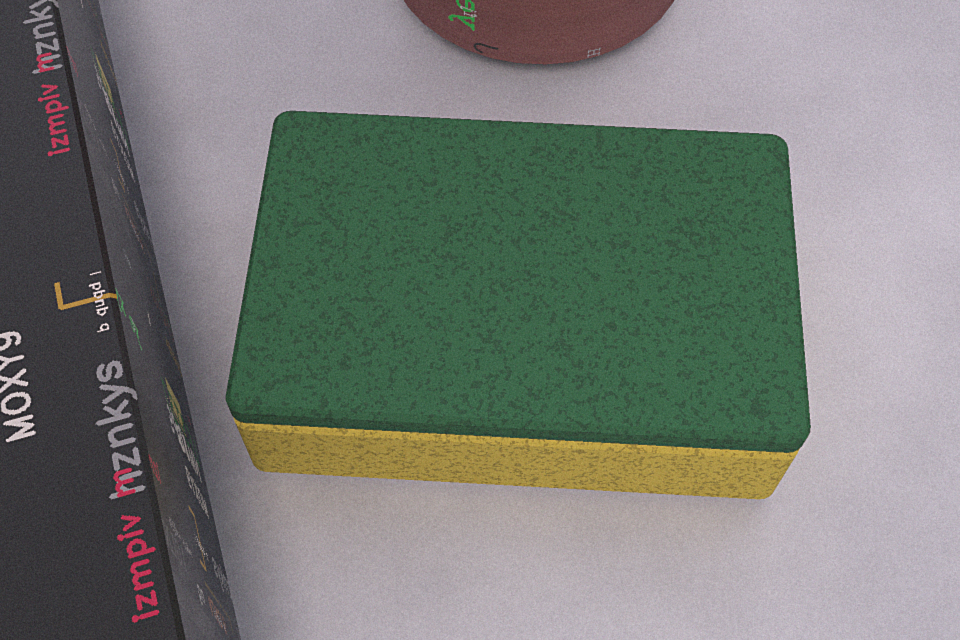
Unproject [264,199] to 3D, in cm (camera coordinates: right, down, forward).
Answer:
(-3.8, -2.1, 21.1)

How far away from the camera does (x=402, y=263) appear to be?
0.20 meters

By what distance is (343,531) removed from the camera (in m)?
0.21

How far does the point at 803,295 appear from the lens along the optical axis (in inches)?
9.28

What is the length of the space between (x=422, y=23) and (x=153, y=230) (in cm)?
7.7

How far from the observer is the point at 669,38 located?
267 millimetres

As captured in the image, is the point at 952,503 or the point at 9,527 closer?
the point at 9,527

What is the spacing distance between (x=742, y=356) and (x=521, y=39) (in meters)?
0.09

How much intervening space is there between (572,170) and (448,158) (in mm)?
22

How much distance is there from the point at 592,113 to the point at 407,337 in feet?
0.27

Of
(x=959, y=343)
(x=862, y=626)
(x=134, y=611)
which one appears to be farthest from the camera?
(x=959, y=343)

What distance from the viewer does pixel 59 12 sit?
0.19 metres

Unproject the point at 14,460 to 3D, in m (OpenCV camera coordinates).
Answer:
(-0.060, 0.018, 0.155)

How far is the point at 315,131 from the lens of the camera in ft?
0.72

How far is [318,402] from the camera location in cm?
19.3

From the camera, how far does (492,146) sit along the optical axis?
0.712ft

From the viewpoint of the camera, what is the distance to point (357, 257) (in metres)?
0.21

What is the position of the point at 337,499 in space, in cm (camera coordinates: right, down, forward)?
(-2.6, 3.2, 21.5)

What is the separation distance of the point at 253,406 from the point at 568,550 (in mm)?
61

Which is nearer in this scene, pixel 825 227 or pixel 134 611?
pixel 134 611

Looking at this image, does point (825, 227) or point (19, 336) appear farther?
point (825, 227)

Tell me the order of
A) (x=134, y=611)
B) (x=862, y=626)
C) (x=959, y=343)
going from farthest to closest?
(x=959, y=343) → (x=862, y=626) → (x=134, y=611)

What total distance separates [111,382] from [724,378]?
0.10m
